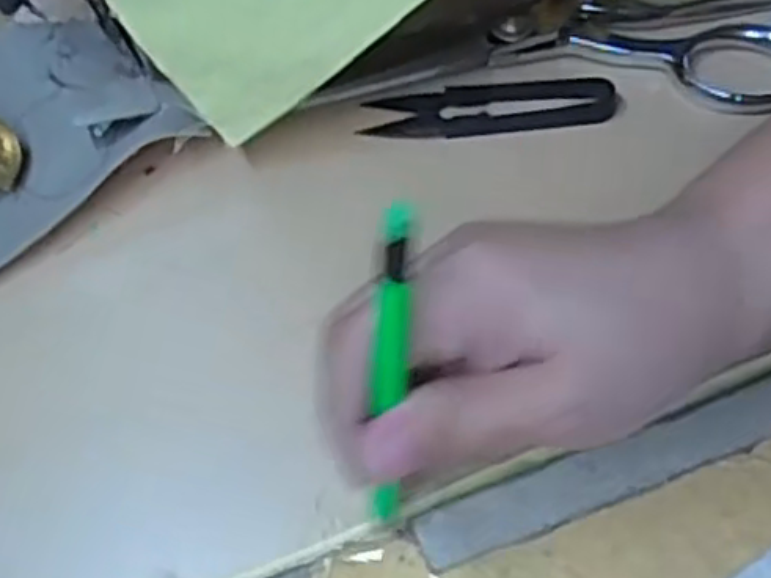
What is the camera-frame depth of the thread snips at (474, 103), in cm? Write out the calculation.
Opposite edges: (362, 109), (620, 95)
Real size across the view ≈ 10.1 cm
Size in pixels = √((620 − 362)² + (109 − 95)²) = 258 px
Focal length ≈ 970 px
Depth = focal length × real size ÷ size in pixels = 970 × 10.1 ÷ 258 = 38.0 cm
